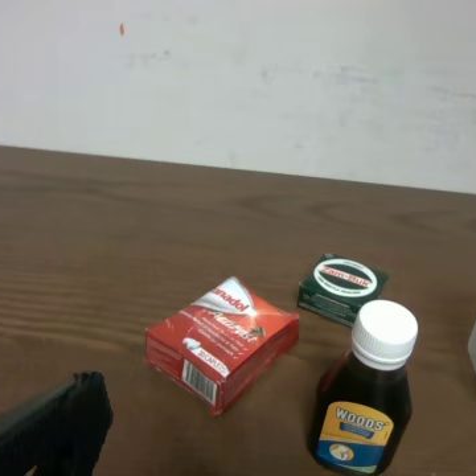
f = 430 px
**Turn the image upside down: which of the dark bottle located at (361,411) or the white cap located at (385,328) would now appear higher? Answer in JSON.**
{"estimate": "the dark bottle"}

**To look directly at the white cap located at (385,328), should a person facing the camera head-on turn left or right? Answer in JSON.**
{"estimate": "left"}

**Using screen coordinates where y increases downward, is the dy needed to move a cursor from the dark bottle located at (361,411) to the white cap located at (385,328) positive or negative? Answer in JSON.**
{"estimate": "negative"}

